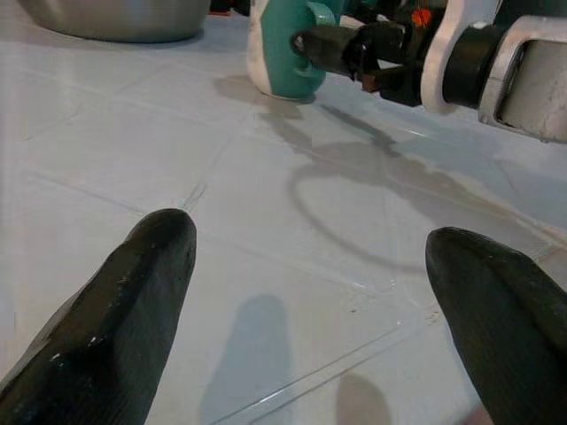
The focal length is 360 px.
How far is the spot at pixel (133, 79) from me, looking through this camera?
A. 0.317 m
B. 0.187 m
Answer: A
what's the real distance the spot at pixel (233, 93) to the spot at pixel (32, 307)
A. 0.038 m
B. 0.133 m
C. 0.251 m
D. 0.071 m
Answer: C
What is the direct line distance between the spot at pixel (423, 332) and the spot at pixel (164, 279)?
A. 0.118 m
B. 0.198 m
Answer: A
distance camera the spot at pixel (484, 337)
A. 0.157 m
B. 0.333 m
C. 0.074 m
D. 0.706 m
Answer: C
